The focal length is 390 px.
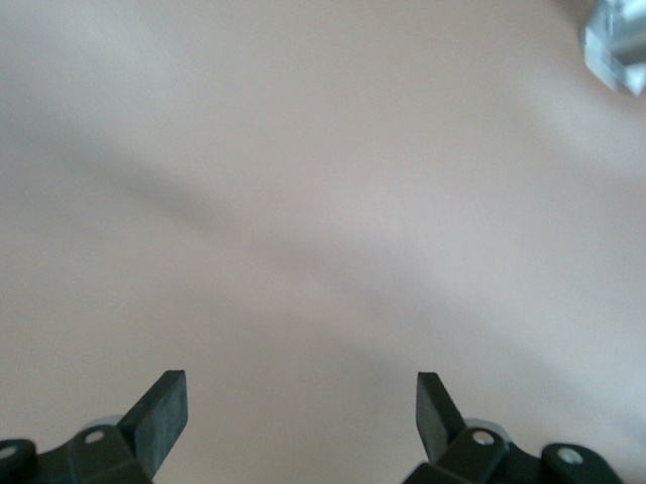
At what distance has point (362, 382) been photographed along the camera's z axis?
397 millimetres

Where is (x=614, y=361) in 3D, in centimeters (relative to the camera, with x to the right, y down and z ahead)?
(33.3, 13.3, 44.8)

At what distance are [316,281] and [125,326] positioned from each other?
17.4cm

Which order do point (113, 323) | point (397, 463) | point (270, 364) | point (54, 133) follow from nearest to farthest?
point (54, 133)
point (113, 323)
point (270, 364)
point (397, 463)

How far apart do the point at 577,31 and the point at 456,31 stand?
0.390 feet

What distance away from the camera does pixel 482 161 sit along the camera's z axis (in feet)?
1.21

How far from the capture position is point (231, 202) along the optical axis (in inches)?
13.29

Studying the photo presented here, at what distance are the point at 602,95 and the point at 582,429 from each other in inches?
14.83

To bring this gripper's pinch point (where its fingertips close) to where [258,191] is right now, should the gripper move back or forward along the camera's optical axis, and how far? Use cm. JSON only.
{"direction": "forward", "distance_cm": 17.5}

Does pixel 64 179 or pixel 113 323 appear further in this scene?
pixel 113 323

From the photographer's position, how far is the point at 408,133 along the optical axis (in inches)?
13.82

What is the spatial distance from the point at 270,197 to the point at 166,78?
0.409 ft

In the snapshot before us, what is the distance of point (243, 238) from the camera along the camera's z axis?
13.61 inches

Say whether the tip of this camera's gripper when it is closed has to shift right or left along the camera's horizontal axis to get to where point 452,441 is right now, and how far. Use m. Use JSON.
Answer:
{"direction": "right", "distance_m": 0.046}

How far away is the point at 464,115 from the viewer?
0.36 metres

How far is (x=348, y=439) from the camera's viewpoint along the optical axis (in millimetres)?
408

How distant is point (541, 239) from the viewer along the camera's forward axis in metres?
0.40

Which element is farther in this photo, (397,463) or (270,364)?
(397,463)

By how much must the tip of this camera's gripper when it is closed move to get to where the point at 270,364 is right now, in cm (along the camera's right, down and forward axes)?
(-4.4, 5.1, 21.1)

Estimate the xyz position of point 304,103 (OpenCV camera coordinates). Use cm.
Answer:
(-1.9, -12.1, 33.0)

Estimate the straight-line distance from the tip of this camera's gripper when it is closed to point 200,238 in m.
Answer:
0.21

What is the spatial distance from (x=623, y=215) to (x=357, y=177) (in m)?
0.29

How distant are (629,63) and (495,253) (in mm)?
209

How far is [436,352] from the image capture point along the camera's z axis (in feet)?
1.32

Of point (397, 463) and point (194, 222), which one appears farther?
point (397, 463)

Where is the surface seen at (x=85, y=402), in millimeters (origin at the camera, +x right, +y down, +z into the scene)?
(-219, 142, 352)

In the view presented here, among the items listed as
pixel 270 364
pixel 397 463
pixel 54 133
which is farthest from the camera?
pixel 397 463
